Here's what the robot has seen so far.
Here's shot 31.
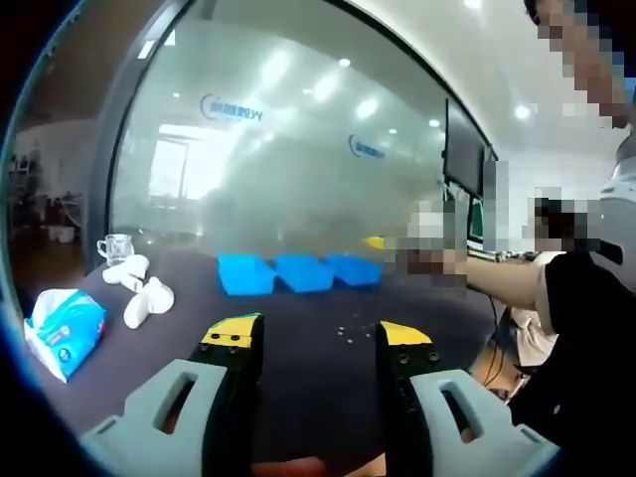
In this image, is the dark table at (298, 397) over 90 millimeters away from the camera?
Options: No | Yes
Yes
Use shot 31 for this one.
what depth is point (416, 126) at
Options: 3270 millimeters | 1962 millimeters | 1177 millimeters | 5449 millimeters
1177 millimeters
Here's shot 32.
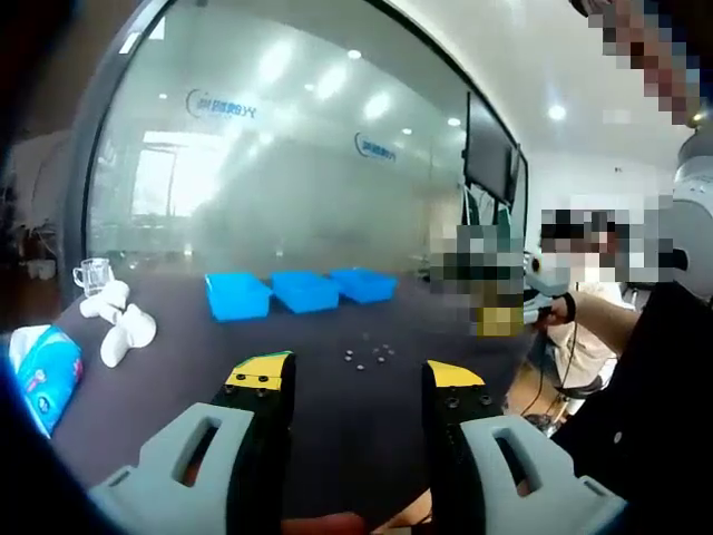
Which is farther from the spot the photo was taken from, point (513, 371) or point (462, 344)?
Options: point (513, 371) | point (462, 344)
point (462, 344)
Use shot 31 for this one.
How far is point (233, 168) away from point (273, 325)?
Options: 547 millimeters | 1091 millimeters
547 millimeters
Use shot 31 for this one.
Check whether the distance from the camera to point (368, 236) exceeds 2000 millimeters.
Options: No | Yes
No
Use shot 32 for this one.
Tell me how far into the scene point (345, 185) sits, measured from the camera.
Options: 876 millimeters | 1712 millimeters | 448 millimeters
876 millimeters
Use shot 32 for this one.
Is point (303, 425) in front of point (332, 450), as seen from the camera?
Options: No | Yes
No
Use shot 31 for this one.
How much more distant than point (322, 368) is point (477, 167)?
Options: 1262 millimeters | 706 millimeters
706 millimeters
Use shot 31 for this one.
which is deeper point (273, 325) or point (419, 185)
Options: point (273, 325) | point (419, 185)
point (419, 185)
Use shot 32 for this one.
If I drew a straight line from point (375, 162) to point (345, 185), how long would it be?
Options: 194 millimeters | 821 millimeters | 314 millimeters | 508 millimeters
194 millimeters
